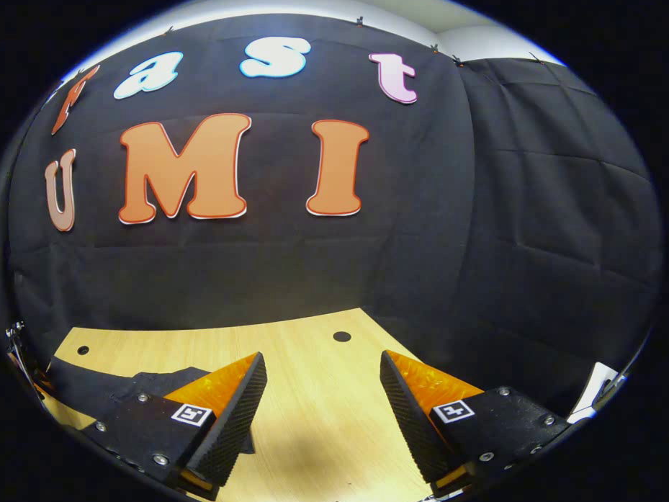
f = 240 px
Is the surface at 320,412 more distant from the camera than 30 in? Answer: Nope
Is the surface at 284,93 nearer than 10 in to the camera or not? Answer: Nope
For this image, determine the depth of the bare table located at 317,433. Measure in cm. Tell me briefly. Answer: The bare table located at 317,433 has a depth from the camera of 28.3 cm.
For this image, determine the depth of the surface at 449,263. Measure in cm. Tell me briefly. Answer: The surface at 449,263 lies at roughly 74.9 cm from the camera.
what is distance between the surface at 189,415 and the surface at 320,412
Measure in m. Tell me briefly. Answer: A string stretched from the surface at 189,415 to the surface at 320,412 would measure 0.400 m.
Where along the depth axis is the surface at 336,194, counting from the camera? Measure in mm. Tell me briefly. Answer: In camera coordinates, the surface at 336,194 has a depth of 617 mm.
